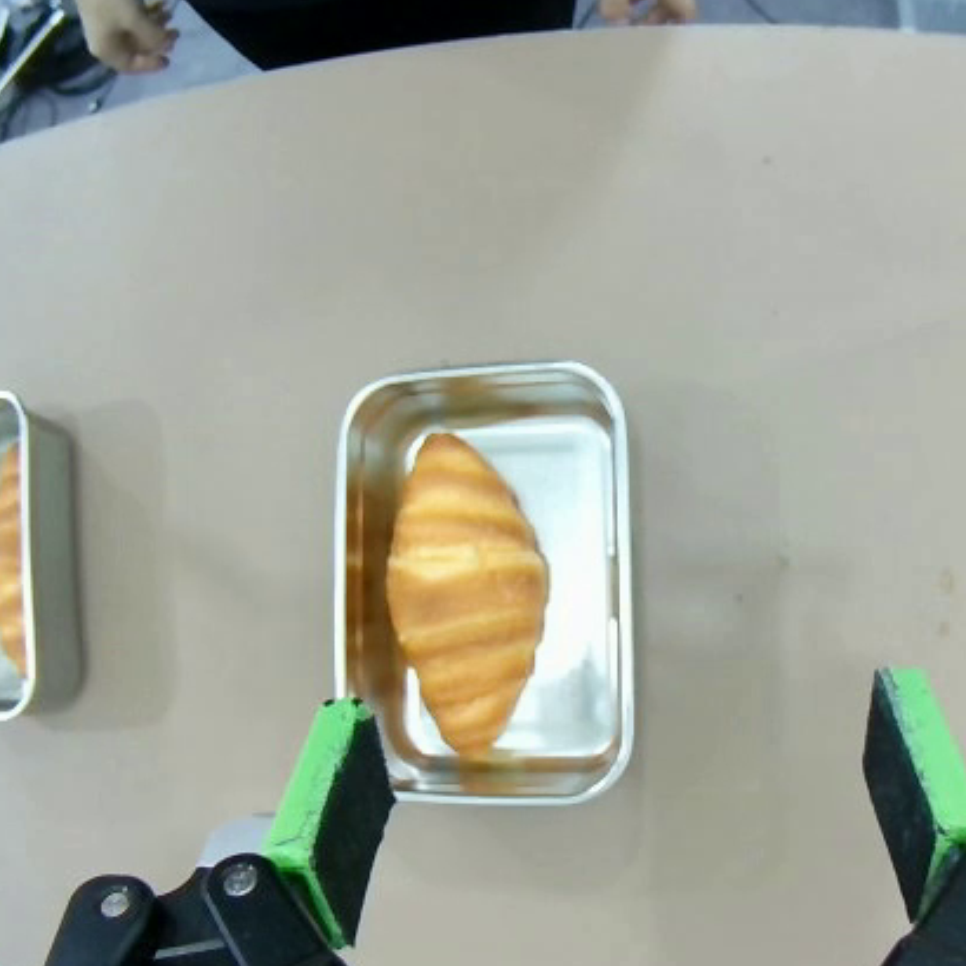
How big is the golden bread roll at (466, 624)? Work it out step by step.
Real size ~ 13.9 cm
Opposite edges: (466, 444), (466, 752)
Size in the image = 752 - 444 = 308 px
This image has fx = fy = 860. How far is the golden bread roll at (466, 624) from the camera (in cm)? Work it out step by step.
Distance = focal length * real size / size in the image = 860 * 13.9 / 308 = 38.8 cm
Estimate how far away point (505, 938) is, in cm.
38.0
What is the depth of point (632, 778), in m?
0.38
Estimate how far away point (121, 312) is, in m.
0.46
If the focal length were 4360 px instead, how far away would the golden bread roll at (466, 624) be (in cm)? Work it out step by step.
Distance = focal length * real size / size in the image = 4360 * 13.9 / 308 = 196.8 cm
